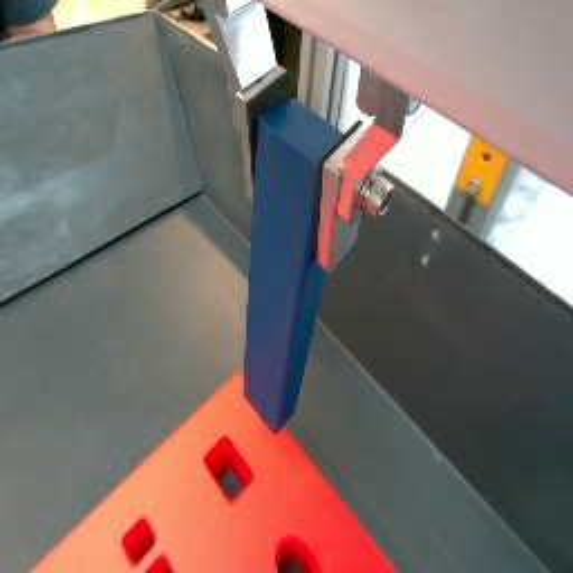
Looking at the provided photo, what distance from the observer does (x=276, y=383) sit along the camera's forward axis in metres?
0.19

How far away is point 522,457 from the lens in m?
0.28

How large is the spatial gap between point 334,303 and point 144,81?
14.08 inches

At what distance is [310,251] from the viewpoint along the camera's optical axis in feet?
0.45

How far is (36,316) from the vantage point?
0.39m

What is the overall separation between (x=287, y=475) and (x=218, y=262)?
242mm

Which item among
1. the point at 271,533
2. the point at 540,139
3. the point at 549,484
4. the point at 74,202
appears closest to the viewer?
the point at 540,139

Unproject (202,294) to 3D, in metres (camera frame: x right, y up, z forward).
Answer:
(-0.093, -0.007, 0.421)

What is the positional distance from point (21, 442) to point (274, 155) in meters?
0.33

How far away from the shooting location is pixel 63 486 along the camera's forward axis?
297 mm

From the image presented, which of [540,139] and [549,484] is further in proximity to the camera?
[549,484]

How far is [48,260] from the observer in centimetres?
41.7

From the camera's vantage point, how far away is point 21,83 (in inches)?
16.48

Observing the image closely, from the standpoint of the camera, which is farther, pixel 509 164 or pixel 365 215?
pixel 365 215

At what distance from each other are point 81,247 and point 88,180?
0.217ft

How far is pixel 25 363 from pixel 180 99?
13.07 inches

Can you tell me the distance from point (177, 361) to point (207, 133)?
0.814 feet

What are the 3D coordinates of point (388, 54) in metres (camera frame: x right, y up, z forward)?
(0.023, 0.036, 0.072)

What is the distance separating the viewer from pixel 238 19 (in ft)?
0.37

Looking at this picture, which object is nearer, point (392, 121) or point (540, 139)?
point (540, 139)

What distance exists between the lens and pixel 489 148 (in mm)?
287

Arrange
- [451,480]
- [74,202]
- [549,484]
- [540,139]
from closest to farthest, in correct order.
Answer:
[540,139], [549,484], [451,480], [74,202]

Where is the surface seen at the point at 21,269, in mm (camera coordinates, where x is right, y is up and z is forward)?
(-302, 15, 403)
